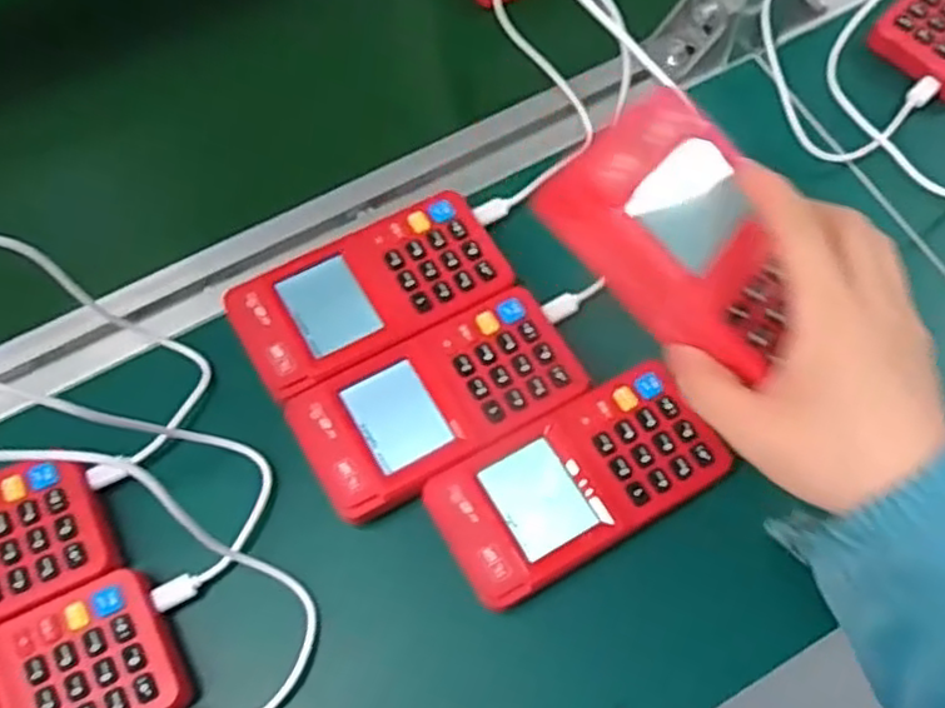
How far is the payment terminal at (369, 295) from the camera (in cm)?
40.6
